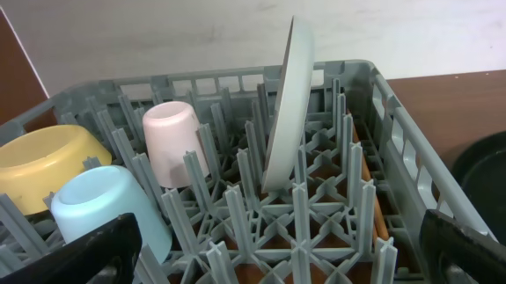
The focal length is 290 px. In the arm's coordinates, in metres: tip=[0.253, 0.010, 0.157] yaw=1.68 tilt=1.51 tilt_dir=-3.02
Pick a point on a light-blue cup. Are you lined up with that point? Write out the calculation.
Light-blue cup: at (102, 194)
Spot straight below the gripper: below the picture
Gap right in the picture ≈ -0.138 m
Gap up in the picture ≈ 0.090 m
Picture right, in the arm's axes = (cos(yaw), sin(yaw)) = (cos(1.68), sin(1.68)) = (-0.109, 0.994)
Picture up, in the arm's axes = (-sin(yaw), cos(yaw)) = (-0.994, -0.109)
Move = gap right × picture right + gap up × picture up = -0.138 × (-0.109, 0.994) + 0.090 × (-0.994, -0.109) = (-0.074, -0.147) m
Goal = tip + move = (0.253, 0.010) + (-0.074, -0.147) = (0.179, -0.137) m
Distance to move = √((-0.074)² + (-0.147)²) = 0.165 m
Lined up (within 0.02 m)? 0.165 ≥ 0.02, so no
